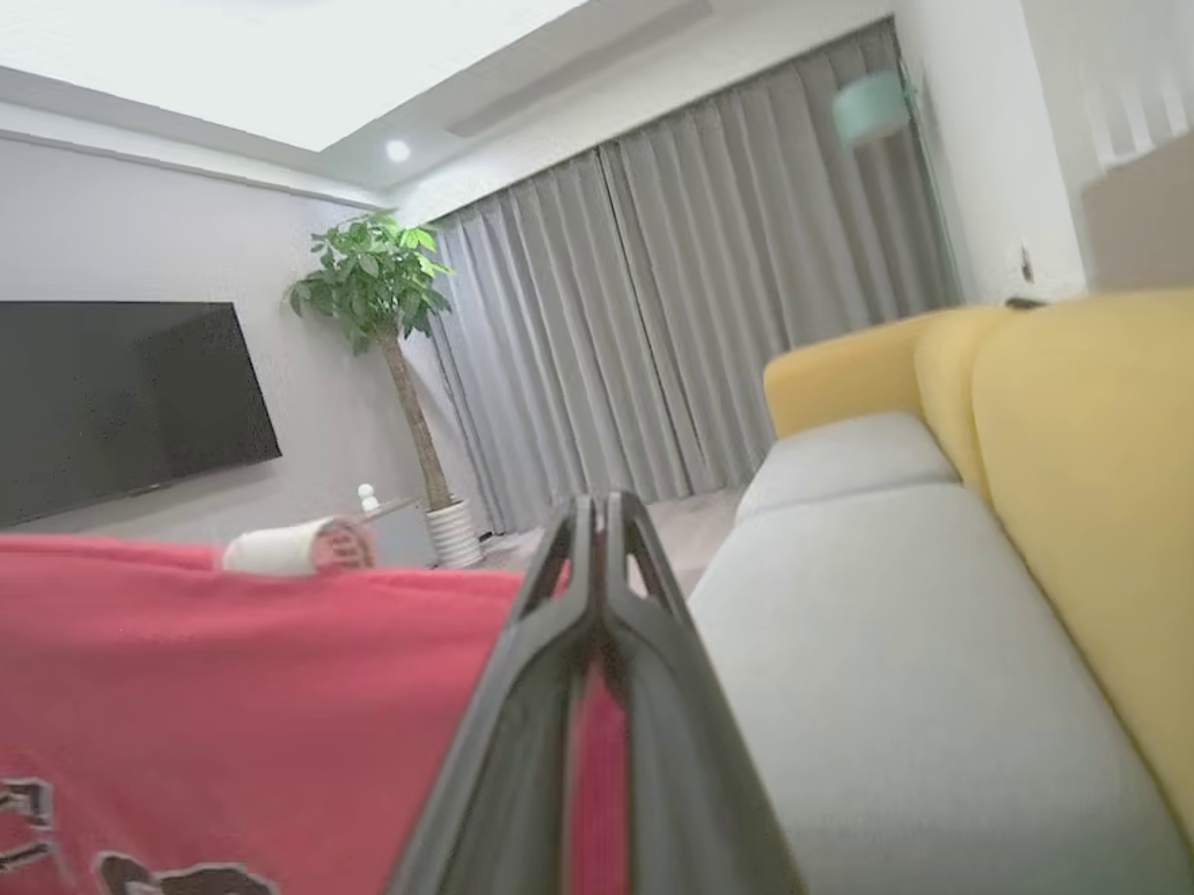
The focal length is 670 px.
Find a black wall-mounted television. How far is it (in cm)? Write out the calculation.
Location: (90, 402)
Opposite edges: (60, 303), (110, 497)
Span in pixels = sqrt((110 - 60)^2 + (497 - 303)^2) = 200 px
Real span: about 68.2 cm
Distance = focal length * real span / span in pixels = 670 * 68.2 / 200 = 228.5 cm
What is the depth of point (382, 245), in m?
3.275
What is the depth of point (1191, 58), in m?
1.251
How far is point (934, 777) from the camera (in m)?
0.581
